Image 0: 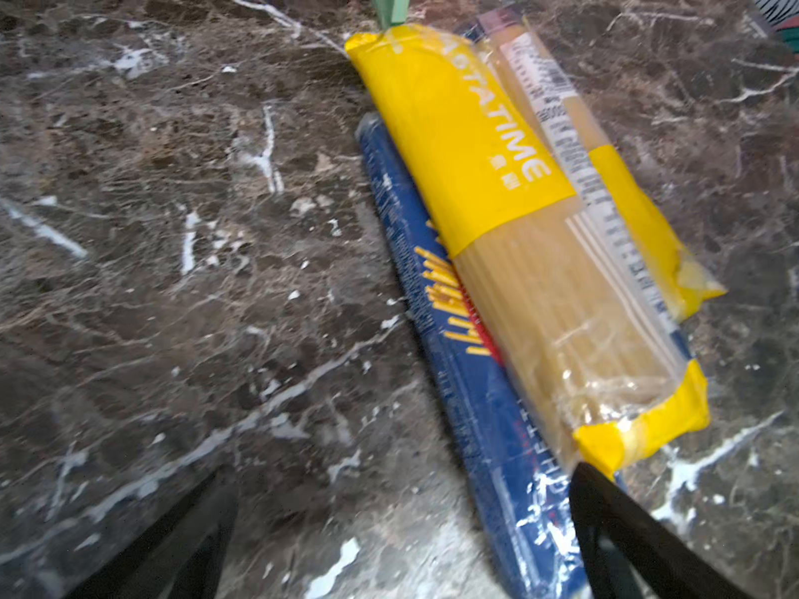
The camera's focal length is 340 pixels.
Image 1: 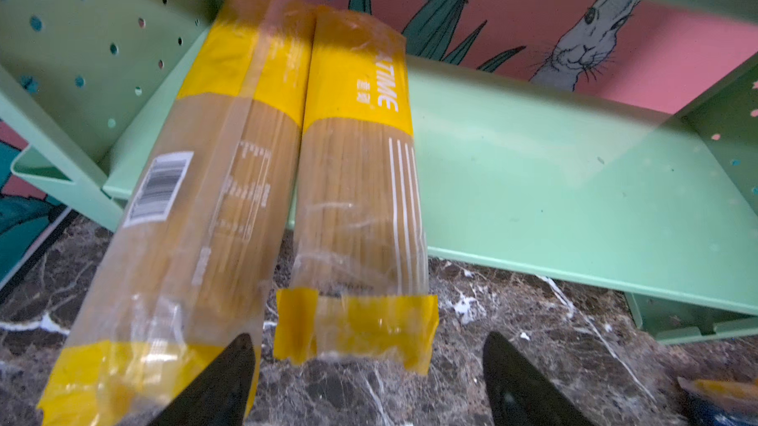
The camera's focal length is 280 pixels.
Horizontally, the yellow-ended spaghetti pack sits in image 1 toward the left.
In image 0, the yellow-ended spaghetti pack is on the right.
